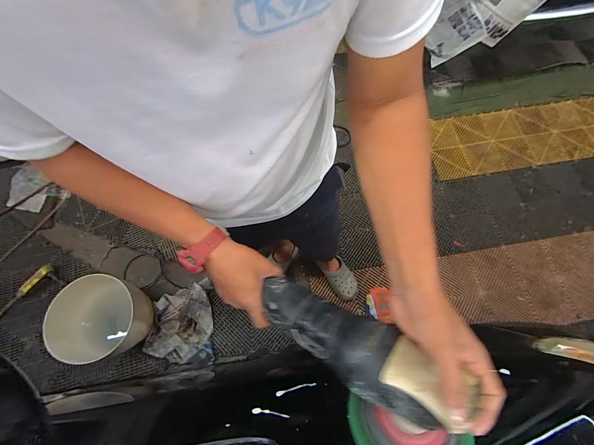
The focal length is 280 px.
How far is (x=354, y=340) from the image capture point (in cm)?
34.3

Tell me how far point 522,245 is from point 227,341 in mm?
1541

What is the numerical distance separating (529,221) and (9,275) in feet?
8.706

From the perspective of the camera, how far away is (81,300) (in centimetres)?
116.1

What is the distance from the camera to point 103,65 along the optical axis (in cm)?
20.8

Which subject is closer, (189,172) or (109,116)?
(109,116)

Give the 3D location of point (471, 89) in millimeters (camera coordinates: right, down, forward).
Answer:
(1124, -854, 1779)

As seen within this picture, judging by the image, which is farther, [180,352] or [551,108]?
[551,108]

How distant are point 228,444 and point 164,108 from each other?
17.17 inches

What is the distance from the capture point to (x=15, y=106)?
0.803 feet

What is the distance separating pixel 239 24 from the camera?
201 mm

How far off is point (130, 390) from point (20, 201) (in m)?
1.209

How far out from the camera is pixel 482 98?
71.23 inches

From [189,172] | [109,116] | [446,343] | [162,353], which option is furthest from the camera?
[162,353]

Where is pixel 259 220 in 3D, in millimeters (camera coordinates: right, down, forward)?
(-81, -4, 583)

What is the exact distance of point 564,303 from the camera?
1394 millimetres

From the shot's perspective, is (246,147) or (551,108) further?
(551,108)

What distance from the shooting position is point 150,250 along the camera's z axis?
4.703 ft

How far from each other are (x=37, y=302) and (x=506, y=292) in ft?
7.255

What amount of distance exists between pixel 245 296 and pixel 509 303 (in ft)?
4.640

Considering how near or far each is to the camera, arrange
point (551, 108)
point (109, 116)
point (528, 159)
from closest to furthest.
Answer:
point (109, 116), point (528, 159), point (551, 108)

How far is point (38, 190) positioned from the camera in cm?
154.8

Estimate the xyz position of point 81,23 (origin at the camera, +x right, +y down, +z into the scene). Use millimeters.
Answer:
(-141, -131, 181)
